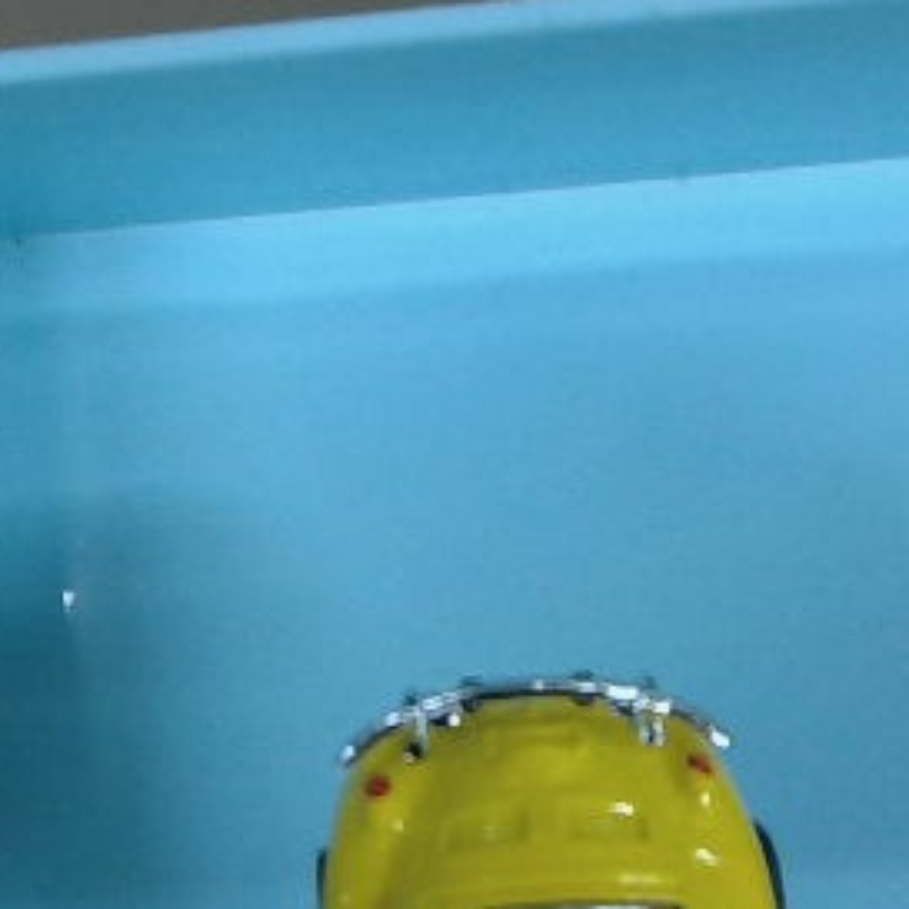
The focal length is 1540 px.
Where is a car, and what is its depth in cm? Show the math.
Location: (551, 894)
Edges: (317, 882), (780, 882)
Span in pixels = 780 - 317 = 463 px
True span: about 4.5 cm
Depth = focal length * true span / span in pixels = 1540 * 4.5 / 463 = 15.0 cm
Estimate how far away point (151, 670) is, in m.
0.296
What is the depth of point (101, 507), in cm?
29.9
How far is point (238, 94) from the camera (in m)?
0.214
